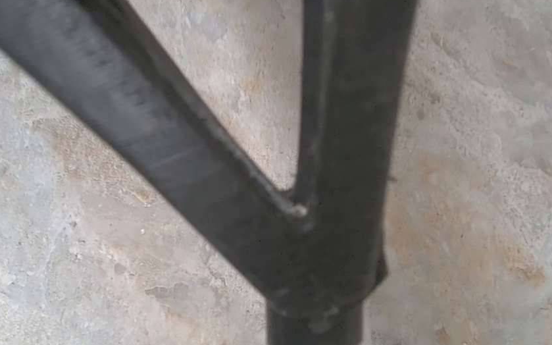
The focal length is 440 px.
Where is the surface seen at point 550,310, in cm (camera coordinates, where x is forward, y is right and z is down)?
(23.3, 14.8, 7.0)

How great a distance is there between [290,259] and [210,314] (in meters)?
0.151

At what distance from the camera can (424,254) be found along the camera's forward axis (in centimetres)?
23.0

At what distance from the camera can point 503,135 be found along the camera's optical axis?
25.9 cm

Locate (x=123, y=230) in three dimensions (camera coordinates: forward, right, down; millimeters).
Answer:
(207, -72, 26)

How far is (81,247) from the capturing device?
0.661 ft

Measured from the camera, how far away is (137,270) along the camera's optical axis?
202mm

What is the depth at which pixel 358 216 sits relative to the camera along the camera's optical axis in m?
0.062

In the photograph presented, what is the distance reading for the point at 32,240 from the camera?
198mm

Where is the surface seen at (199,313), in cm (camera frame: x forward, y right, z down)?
(20.2, -3.6, 6.2)

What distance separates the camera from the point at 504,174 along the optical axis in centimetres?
25.2

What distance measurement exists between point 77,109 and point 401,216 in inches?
7.98

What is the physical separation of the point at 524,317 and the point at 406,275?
0.068 metres

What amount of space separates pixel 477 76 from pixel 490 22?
0.036 metres

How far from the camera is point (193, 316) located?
0.660 feet

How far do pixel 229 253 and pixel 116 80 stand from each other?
0.026 metres

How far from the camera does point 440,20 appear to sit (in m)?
0.275
